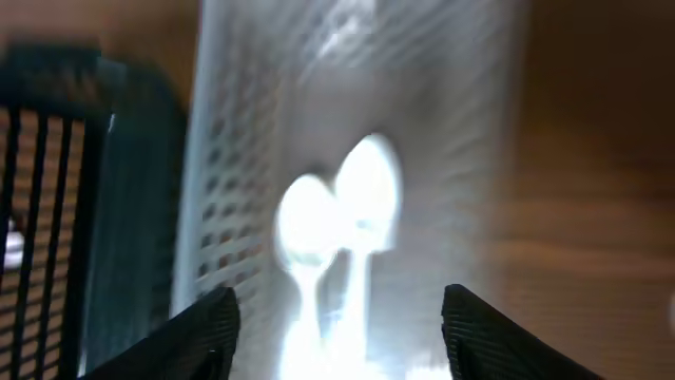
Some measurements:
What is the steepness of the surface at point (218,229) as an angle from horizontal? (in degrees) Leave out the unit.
89
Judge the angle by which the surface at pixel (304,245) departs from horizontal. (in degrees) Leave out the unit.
7
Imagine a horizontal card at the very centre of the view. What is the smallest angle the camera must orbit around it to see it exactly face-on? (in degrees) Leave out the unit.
10
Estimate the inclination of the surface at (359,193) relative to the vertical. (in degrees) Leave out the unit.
87
